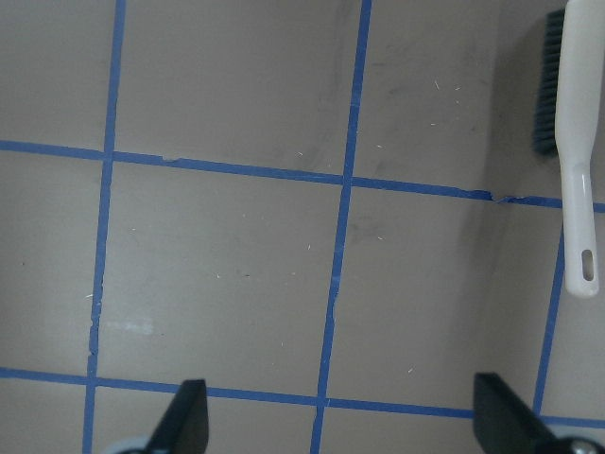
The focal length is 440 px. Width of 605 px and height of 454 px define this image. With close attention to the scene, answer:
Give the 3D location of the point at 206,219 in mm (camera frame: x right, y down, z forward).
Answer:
(-100, -9, 452)

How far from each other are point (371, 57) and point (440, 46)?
71 mm

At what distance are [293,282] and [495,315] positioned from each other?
220 mm

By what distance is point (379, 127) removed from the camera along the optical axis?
448mm

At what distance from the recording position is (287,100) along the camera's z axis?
44.3 cm

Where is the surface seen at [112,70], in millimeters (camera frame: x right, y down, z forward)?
(-190, -157, 435)

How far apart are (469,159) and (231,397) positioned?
14.01 inches

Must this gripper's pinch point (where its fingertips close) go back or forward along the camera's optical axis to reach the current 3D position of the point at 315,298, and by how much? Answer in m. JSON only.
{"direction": "forward", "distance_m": 0.302}

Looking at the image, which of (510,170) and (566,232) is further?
(510,170)

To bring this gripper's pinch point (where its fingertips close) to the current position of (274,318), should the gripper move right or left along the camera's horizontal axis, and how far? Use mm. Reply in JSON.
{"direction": "left", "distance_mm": 43}

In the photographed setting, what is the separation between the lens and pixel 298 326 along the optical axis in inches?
18.33

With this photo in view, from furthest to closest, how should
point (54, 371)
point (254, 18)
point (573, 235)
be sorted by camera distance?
point (54, 371)
point (254, 18)
point (573, 235)

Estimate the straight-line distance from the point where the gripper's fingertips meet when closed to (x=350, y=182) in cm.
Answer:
31.3

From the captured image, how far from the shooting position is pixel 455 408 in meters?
0.479

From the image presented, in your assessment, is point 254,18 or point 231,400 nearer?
point 254,18

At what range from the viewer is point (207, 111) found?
442 millimetres

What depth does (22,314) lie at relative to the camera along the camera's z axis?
0.457 m

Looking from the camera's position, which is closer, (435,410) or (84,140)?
(84,140)

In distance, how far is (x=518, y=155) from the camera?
45.4 cm

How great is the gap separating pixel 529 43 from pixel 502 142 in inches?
4.00

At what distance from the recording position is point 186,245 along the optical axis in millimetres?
454

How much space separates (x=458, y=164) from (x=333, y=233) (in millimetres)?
147

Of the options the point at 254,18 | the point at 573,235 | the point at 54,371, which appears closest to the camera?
the point at 573,235

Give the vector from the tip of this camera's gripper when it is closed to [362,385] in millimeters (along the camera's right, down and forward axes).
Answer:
(51, 111, 313)

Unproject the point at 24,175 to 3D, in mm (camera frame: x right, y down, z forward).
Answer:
(-283, -54, 443)

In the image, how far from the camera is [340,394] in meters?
0.474

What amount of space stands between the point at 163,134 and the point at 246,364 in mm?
254
